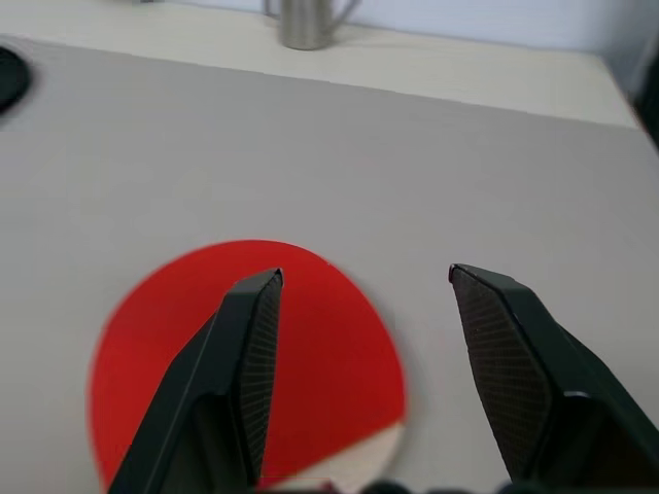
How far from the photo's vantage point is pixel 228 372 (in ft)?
0.207

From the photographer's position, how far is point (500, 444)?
77 mm

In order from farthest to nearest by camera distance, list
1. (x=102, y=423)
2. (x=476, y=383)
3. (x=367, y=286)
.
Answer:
(x=367, y=286) → (x=102, y=423) → (x=476, y=383)

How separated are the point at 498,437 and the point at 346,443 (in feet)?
0.388

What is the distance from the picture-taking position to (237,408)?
2.46 inches

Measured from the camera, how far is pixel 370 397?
0.192 meters

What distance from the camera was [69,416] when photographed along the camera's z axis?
19.9 centimetres

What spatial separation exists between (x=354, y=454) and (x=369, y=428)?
0.042ft

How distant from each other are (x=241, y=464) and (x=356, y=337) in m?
0.148

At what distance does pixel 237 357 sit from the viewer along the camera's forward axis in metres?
0.065

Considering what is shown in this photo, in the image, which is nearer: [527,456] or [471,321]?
[527,456]

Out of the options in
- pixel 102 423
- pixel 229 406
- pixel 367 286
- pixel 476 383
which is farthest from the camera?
pixel 367 286

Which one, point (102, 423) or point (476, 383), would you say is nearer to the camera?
point (476, 383)

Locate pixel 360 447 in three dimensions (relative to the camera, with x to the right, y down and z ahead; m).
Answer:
(0.016, 0.090, 0.181)

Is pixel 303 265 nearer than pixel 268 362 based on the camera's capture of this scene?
No

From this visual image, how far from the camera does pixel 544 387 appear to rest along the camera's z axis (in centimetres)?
6.2

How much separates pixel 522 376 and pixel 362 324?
15.1 cm

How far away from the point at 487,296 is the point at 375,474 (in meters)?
0.129

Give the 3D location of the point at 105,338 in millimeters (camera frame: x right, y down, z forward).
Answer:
(-110, 46, 203)

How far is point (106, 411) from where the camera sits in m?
0.183

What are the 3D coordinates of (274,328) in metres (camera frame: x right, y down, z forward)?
(-0.011, 0.018, 0.090)

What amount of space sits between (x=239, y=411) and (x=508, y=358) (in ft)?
0.156

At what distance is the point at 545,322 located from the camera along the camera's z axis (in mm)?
70
